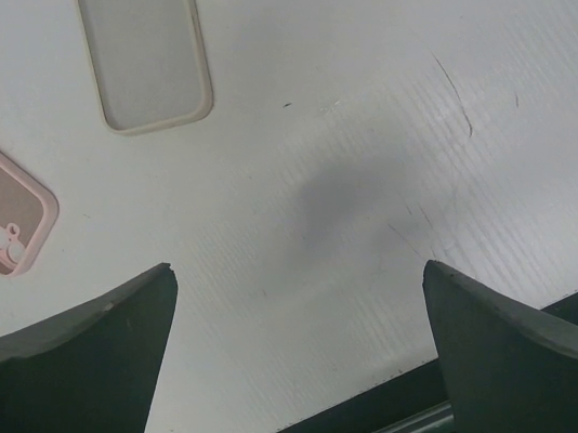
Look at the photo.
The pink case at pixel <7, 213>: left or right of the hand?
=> Left
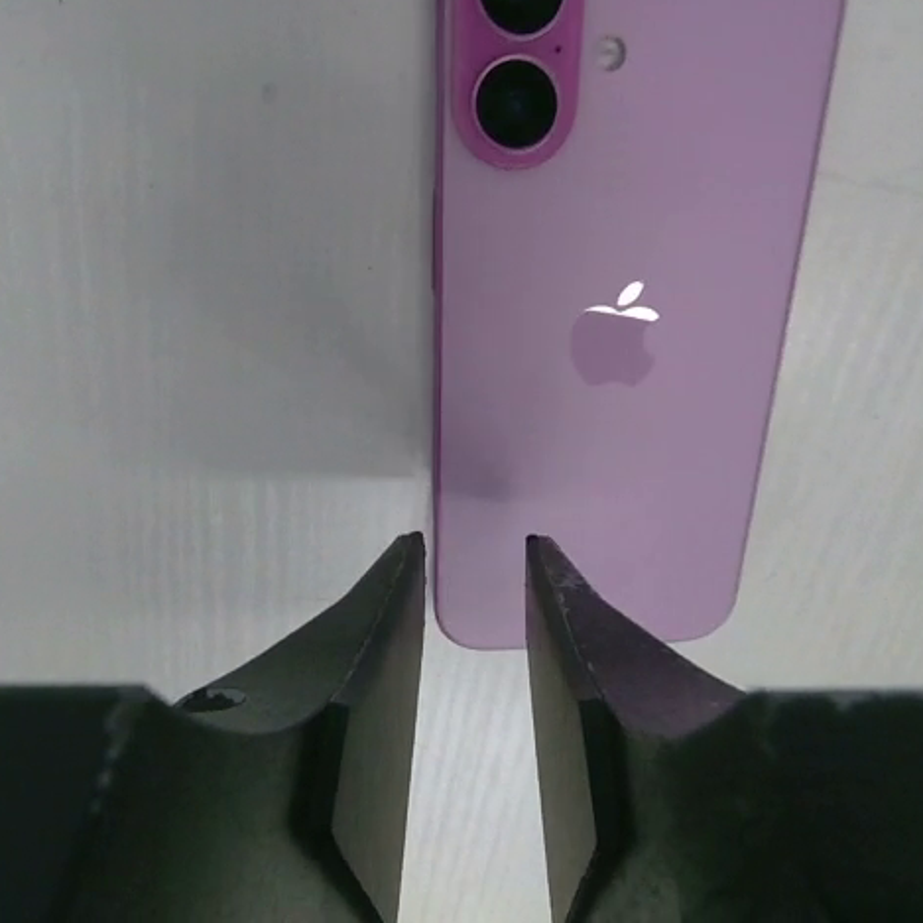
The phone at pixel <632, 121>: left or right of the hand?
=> Right
